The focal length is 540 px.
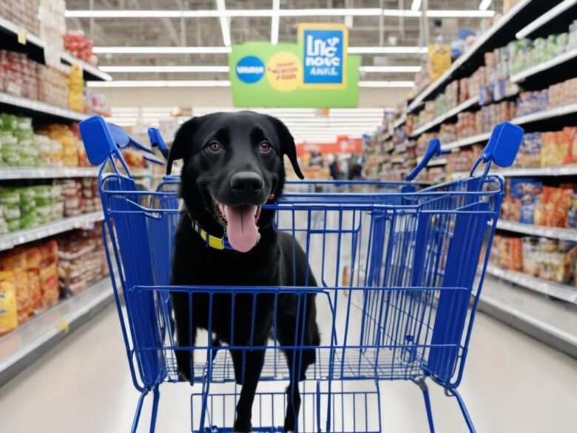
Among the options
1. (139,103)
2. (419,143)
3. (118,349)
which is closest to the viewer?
(118,349)

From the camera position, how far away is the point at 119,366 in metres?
2.91

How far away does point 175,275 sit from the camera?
1.39m

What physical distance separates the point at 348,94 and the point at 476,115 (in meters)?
5.00

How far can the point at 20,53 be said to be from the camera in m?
3.53

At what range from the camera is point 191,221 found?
4.65 feet

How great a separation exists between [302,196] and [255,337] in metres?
0.52

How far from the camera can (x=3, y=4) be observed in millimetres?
3195

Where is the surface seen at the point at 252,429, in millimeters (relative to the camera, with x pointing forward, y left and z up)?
(1541, 102, -606)

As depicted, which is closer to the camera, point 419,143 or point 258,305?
point 258,305

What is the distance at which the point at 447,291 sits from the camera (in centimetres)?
139

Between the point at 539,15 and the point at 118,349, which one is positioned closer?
the point at 118,349

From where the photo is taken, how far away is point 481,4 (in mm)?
8838

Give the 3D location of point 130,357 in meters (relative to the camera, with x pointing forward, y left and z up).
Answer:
(1.23, 0.36, -0.32)

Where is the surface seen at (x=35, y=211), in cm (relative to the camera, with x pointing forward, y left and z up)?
(361, 166, 3)

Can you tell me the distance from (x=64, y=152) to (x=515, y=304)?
3460mm

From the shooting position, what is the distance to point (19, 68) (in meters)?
3.41

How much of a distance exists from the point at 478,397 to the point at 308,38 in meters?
7.53

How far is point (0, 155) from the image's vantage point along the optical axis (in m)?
3.17

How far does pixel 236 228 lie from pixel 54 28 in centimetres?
348

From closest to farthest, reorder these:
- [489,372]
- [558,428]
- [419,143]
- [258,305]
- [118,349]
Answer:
[258,305] < [558,428] < [489,372] < [118,349] < [419,143]

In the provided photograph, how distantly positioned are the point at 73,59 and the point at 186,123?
3.17 metres

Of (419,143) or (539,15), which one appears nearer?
(539,15)
